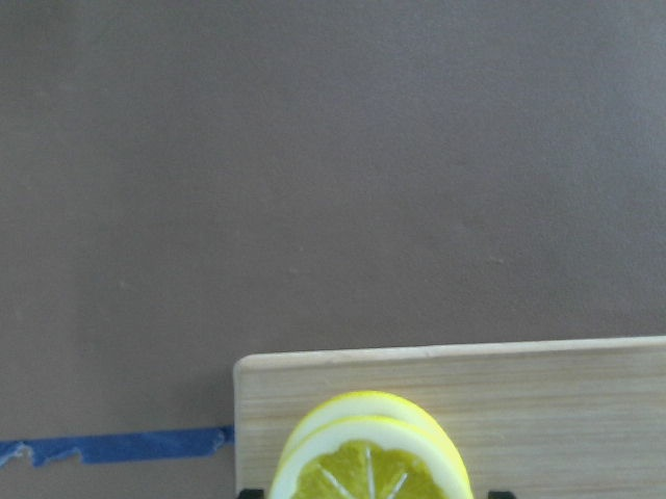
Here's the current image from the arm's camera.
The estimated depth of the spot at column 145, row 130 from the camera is 19.4 centimeters.
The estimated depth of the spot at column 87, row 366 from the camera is 18.3 centimeters.
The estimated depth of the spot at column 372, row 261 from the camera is 18.1 centimeters.
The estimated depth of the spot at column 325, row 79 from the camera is 19.1 centimeters.
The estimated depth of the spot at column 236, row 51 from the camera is 19.5 centimeters.
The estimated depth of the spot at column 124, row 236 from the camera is 18.9 centimeters.
